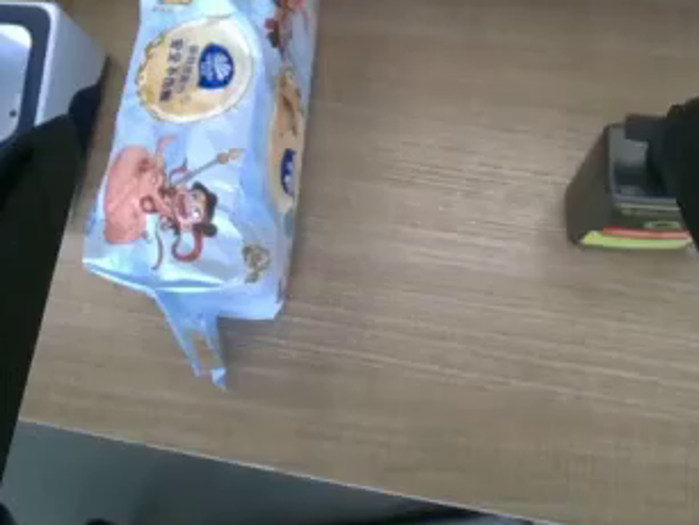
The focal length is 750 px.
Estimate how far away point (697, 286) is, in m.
0.39
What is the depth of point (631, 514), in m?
0.36
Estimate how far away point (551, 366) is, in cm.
38.9
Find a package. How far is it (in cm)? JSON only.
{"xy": [190, 229], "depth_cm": 32.9}
